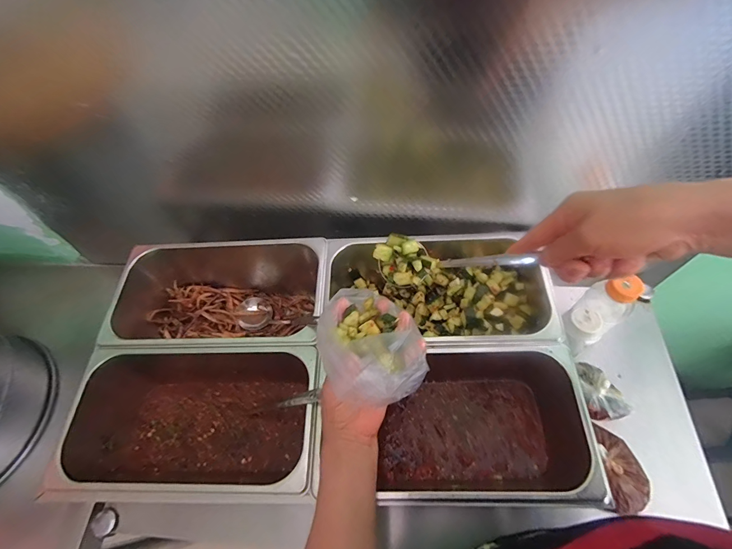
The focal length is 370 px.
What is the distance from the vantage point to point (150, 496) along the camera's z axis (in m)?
0.420

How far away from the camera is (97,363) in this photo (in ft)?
1.641

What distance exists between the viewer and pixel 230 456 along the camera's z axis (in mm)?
532

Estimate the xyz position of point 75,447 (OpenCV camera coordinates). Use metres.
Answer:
(-0.375, 0.224, 0.472)

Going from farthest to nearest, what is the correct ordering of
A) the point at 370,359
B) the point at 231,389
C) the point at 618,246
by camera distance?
1. the point at 231,389
2. the point at 370,359
3. the point at 618,246

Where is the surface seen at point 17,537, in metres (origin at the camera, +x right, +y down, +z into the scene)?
(-0.567, 0.428, 0.594)

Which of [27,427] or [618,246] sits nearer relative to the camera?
[618,246]

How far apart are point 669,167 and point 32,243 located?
107.0 cm

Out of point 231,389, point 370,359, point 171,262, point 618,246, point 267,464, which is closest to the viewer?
point 618,246

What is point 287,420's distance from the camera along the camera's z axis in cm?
54.9

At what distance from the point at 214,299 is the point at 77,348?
31.2cm

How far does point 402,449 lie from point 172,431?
0.344 metres

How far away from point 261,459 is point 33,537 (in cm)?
43.6

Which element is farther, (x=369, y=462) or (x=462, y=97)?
(x=462, y=97)

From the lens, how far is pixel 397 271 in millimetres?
456

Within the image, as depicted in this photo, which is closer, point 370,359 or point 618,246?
point 618,246

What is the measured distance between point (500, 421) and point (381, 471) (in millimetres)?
176

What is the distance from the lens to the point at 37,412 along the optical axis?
2.013 feet

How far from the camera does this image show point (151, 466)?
520 mm

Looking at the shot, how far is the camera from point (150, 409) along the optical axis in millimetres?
565

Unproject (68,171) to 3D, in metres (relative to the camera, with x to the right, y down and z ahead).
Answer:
(-0.492, -0.171, 0.605)

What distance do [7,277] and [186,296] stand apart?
1.487ft

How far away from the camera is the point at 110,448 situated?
1.663 ft
